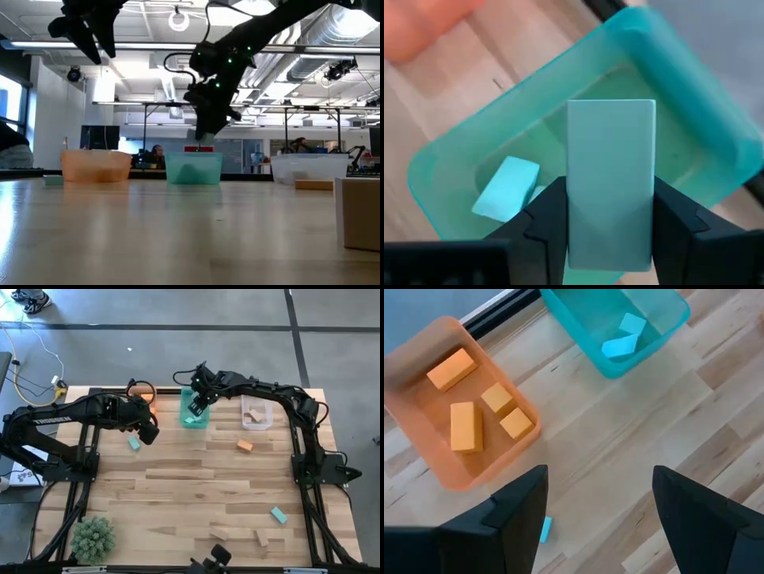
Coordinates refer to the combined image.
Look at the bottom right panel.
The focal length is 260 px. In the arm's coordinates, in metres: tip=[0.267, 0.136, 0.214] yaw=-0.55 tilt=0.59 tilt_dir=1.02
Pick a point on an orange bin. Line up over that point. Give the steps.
Orange bin: pixel (413, 360)
Spot straight below the gripper: (590, 490)
Offset right in the picture ~ -0.226 m
Offset up in the picture ~ 0.163 m
Picture right, in the arm's axes = (cos(yaw), sin(yaw)) = (cos(-0.55), sin(-0.55)) = (0.853, -0.523)
Picture up, in the arm's axes = (-sin(yaw), cos(yaw)) = (0.523, 0.853)
Move = offset right * picture right + offset up * picture up = -0.226 * (0.853, -0.523) + 0.163 * (0.523, 0.853) = (-0.108, 0.257) m
New position = tip + move = (0.267, 0.136) + (-0.108, 0.257) = (0.159, 0.393) m
Distance to move = sqrt((-0.108)**2 + 0.257**2) = 0.279 m
Already lined up (within 0.02 m)? 0.279 >= 0.02, so no
